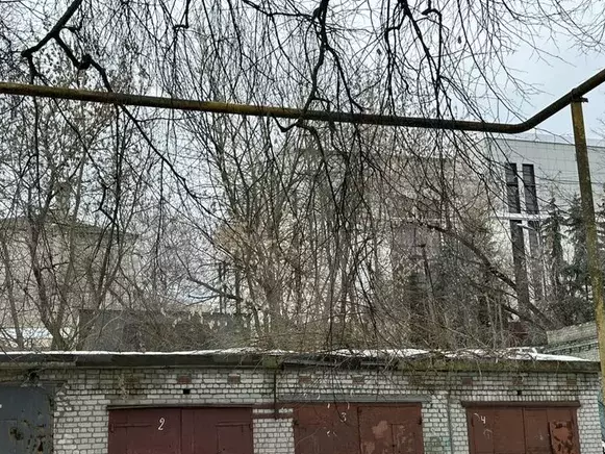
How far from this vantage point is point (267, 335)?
12.4 meters

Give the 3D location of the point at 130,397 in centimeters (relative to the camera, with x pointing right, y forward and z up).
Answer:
(-287, 1213, -284)

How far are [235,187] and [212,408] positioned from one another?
28.6 ft

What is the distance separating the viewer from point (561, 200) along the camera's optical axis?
275 inches

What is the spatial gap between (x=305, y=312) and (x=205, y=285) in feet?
11.1

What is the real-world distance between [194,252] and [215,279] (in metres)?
4.49

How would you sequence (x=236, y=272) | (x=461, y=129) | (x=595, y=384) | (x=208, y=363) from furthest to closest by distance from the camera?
(x=595, y=384), (x=208, y=363), (x=236, y=272), (x=461, y=129)

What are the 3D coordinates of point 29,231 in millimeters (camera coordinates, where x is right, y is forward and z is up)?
(-1849, 4939, -30)

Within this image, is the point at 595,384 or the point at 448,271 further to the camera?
the point at 595,384

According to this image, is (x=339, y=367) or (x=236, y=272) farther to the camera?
(x=339, y=367)

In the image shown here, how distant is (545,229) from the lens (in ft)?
22.8

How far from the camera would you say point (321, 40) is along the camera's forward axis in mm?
4712

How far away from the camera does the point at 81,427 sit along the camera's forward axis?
11.7 meters

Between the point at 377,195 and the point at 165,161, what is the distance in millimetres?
1346

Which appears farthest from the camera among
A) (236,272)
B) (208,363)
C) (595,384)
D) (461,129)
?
(595,384)

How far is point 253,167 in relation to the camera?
4.66m

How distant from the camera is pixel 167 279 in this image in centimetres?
638

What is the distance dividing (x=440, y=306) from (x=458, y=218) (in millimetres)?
5870

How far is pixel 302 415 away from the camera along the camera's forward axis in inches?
519

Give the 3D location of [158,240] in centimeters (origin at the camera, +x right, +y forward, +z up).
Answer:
(-94, 481, -9)

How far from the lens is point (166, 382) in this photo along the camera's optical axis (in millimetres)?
12416

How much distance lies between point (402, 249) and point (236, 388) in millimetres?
8201

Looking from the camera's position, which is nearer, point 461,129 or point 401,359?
point 461,129
